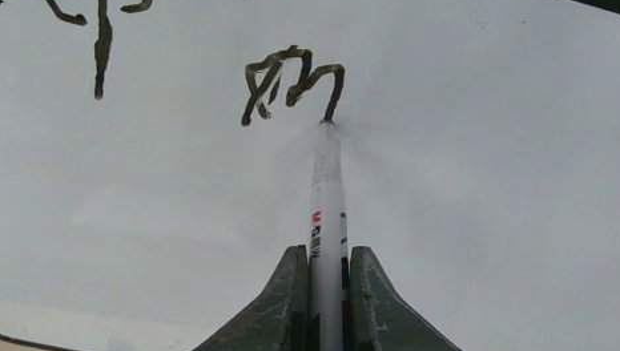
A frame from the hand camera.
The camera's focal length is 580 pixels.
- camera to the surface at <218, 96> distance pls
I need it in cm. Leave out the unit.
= 18.0
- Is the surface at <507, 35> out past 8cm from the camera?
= yes
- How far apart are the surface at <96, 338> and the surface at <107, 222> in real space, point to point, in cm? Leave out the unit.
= 11.9
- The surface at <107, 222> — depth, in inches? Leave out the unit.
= 9.5
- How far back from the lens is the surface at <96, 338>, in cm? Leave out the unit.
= 33.0
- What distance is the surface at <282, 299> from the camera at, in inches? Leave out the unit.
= 3.9
